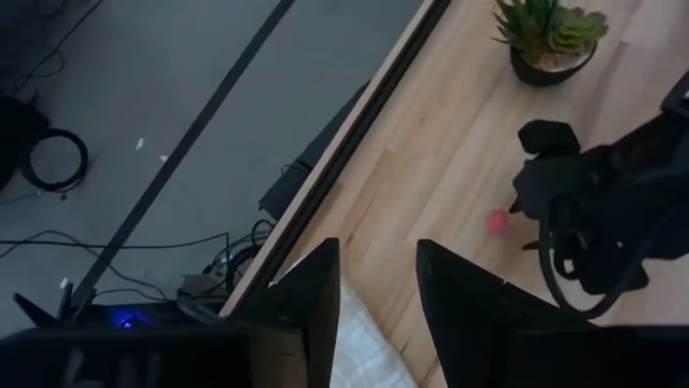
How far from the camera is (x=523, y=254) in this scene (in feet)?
1.462

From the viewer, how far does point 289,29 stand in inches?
67.31

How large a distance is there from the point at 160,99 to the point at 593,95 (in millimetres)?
1838

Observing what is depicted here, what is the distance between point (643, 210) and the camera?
0.229 m

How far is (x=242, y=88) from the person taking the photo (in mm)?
1670

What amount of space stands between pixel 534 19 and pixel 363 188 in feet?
0.993

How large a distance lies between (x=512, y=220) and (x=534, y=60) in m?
0.208

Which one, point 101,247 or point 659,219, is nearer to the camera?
point 659,219

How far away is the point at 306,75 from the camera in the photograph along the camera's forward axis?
1.617m

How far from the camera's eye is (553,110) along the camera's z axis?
48.5 cm

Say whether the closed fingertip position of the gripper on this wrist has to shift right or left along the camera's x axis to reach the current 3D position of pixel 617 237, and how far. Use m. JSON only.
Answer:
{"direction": "right", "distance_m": 0.186}

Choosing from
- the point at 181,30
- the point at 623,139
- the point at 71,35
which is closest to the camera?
the point at 623,139

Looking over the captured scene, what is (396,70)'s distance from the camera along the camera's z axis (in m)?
0.542

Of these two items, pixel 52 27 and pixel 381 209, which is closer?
pixel 381 209

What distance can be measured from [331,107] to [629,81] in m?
1.191

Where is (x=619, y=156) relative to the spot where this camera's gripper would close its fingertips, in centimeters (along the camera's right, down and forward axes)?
(21.3, -5.2, 17.3)

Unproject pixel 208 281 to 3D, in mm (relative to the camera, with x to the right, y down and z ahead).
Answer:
(-498, 302, 1246)

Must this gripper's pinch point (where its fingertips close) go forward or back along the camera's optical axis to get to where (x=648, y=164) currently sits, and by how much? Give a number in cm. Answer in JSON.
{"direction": "forward", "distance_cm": 11.6}

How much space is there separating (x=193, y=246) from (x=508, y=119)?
1.378 metres

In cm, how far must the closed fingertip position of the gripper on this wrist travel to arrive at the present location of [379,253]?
38.0

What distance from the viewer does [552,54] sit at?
1.446 feet

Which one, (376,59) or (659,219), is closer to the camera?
(659,219)

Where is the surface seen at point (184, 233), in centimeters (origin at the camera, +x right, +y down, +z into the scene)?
(-71.2, 15.6, 152.2)

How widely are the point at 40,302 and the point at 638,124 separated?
2.188 metres

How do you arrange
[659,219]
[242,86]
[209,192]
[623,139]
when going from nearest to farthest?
1. [659,219]
2. [623,139]
3. [209,192]
4. [242,86]

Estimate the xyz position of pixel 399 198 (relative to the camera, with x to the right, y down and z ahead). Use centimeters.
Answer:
(7.5, 0.2, 49.8)

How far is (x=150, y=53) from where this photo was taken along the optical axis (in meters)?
1.850
